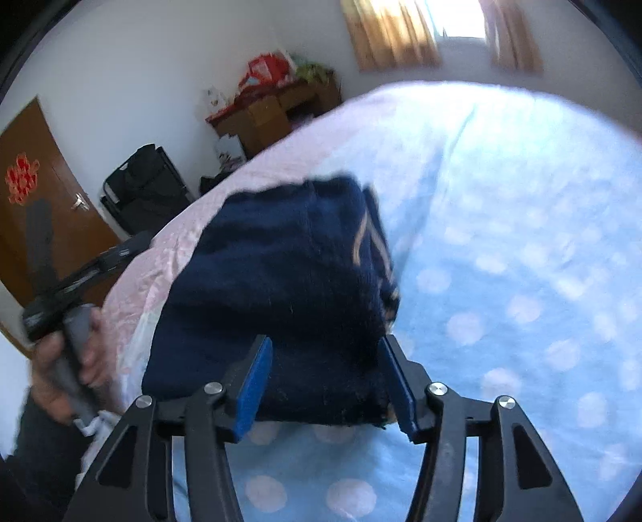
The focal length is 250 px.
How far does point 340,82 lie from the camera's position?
171.2 cm

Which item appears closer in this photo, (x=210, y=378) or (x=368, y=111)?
(x=210, y=378)

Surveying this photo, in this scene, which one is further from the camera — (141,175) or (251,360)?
(141,175)

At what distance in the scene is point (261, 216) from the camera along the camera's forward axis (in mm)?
230

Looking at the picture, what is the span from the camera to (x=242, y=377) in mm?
81

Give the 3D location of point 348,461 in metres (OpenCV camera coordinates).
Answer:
(0.015, 0.111, 0.114)

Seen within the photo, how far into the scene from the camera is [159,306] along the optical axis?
0.278 m

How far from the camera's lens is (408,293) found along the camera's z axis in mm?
177

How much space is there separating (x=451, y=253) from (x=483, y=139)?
0.992 feet

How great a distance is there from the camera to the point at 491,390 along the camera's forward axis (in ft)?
0.359

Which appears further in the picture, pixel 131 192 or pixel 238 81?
pixel 238 81

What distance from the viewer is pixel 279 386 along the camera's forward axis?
0.129m

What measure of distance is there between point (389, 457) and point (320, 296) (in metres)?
0.107

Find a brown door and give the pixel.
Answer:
[67, 231]

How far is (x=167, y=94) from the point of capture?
118.5cm

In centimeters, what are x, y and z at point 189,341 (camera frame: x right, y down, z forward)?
(-10.3, 5.2, 16.2)

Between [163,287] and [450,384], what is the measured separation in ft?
1.204

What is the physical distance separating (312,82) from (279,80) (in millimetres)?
268
